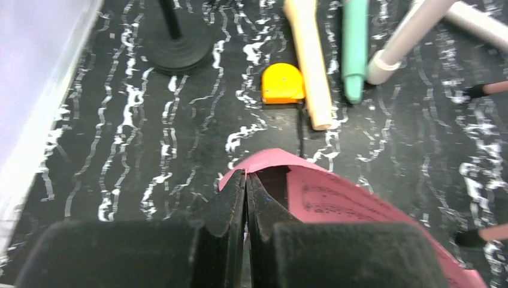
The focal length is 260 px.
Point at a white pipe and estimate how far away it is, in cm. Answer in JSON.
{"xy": [424, 16], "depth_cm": 26.6}
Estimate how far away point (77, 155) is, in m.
0.341
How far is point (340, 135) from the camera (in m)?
0.360
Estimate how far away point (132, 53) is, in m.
0.394
